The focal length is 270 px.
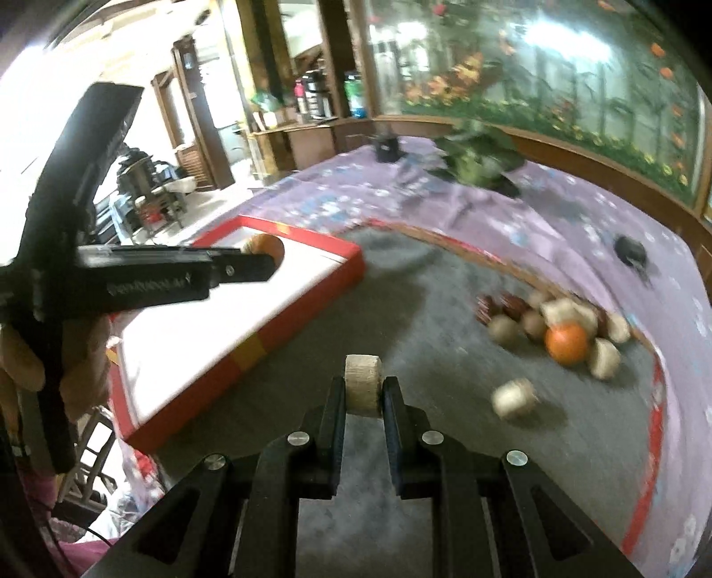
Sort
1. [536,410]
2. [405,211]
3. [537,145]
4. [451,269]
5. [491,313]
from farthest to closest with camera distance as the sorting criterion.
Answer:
[537,145], [405,211], [451,269], [491,313], [536,410]

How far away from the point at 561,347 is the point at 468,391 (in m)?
0.079

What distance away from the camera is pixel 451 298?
0.762ft

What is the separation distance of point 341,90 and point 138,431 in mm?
1795

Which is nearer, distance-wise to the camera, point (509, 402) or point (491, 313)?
point (509, 402)

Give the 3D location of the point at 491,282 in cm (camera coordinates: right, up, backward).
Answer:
(12.5, 3.2, -23.5)

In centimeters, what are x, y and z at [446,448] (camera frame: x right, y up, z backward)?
(2.5, -3.8, -7.0)

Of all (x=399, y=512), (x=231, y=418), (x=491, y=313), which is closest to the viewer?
(x=399, y=512)

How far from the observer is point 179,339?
231 millimetres

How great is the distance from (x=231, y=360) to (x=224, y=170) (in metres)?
3.976

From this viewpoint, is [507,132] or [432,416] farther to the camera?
[507,132]

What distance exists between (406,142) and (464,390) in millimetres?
684

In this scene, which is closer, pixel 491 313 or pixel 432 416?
pixel 432 416

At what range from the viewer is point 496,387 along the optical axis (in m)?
0.172

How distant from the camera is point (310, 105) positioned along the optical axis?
145.6 centimetres

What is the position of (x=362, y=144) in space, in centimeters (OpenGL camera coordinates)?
(2.6, 101.2, -139.1)

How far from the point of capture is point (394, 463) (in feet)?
0.240

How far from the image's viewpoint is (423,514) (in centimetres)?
12.5

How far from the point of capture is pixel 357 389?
4.41 inches

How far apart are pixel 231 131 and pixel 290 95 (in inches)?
100.89

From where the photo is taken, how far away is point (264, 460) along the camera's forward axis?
6.4 centimetres

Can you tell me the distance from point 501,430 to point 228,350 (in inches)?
7.61

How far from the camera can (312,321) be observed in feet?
0.761
